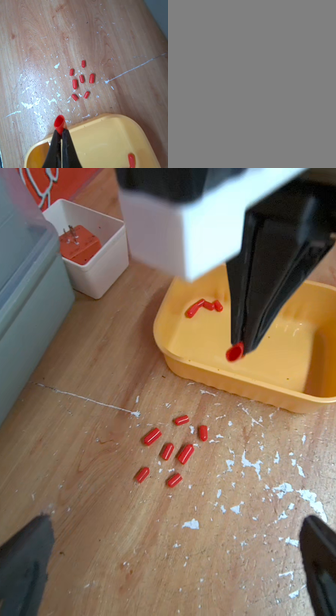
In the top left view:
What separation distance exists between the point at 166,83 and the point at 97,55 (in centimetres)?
17.5

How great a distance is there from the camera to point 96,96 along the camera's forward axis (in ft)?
0.865

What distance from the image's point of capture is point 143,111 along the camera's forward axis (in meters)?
0.268

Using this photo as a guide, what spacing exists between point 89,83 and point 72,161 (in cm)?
21.2

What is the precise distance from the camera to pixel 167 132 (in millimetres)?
267

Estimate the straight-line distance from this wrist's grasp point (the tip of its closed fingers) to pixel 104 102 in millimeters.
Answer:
183

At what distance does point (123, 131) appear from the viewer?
25.9 cm

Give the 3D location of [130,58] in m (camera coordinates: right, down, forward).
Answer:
(0.116, -0.062, 0.277)

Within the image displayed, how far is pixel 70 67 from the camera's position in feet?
0.873

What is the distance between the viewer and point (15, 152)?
0.784 ft

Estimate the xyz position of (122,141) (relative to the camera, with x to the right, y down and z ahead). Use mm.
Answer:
(90, 130, 257)

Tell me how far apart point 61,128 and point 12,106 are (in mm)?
258

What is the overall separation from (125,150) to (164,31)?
0.291 meters

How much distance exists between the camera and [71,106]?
0.845 ft

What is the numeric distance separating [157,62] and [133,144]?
19.8cm

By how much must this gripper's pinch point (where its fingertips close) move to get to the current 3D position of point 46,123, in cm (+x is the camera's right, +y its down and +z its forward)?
(-8.6, 5.4, 15.6)

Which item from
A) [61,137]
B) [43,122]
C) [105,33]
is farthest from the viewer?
[105,33]

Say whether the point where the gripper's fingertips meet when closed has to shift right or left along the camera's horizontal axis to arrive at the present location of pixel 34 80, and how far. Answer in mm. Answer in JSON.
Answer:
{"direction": "left", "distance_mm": 128}

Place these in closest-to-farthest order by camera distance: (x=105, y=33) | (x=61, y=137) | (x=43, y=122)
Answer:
(x=61, y=137) < (x=43, y=122) < (x=105, y=33)

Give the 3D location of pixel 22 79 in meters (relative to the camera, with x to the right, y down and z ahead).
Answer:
(-0.187, -0.013, 0.255)

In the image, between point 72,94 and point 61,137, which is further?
point 72,94

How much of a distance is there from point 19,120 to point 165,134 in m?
0.374

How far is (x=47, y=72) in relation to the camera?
26.1 centimetres

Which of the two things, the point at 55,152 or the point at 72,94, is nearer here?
the point at 55,152

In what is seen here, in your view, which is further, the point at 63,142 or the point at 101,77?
the point at 101,77

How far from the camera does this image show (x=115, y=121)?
0.260 meters

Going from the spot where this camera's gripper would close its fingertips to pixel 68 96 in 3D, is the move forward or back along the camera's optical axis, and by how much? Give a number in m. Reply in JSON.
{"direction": "forward", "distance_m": 0.165}
